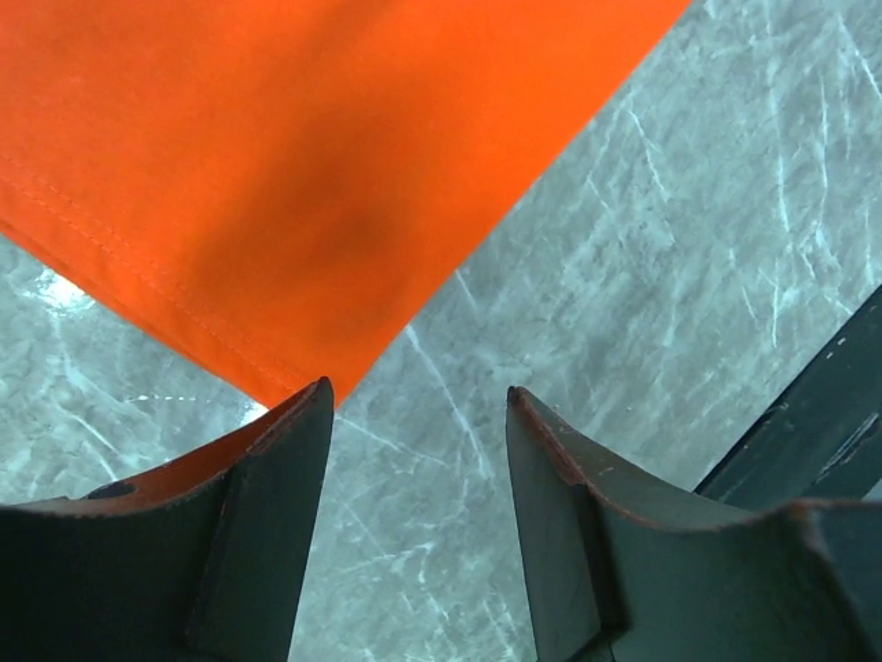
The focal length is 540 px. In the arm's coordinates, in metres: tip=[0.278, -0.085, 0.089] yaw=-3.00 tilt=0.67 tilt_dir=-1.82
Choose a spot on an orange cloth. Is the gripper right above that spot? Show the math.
Orange cloth: pixel (262, 175)
Spot straight below the gripper: (368, 326)
Error right in the picture ≈ -0.039 m
Error up in the picture ≈ 0.060 m
Picture right, in the arm's axes = (cos(yaw), sin(yaw)) = (cos(-3.00), sin(-3.00)) = (-0.990, -0.141)
Picture up, in the arm's axes = (-sin(yaw), cos(yaw)) = (0.141, -0.990)
Move = error right · picture right + error up · picture up = -0.039 · (-0.990, -0.141) + 0.060 · (0.141, -0.990) = (0.047, -0.054) m
Goal = tip + move = (0.278, -0.085) + (0.047, -0.054) = (0.325, -0.139) m
Length of the move = √(0.047² + (-0.054)²) = 0.072 m
Lined up (within 0.02 m)? 0.072 ≥ 0.02, so no
